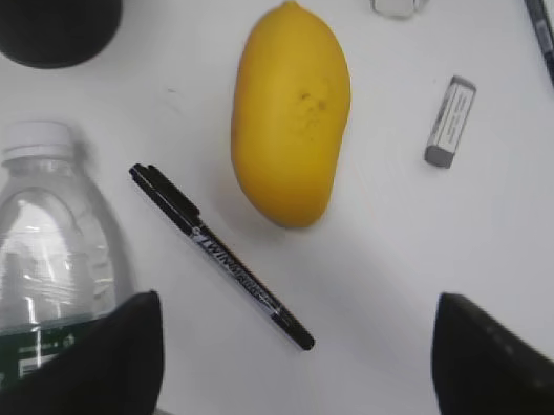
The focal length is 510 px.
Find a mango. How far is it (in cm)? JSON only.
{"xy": [291, 111], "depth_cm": 24.8}
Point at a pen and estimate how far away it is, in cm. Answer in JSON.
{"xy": [221, 256], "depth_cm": 27.8}
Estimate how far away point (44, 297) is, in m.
0.219
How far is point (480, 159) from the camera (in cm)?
32.4
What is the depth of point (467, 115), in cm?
32.1
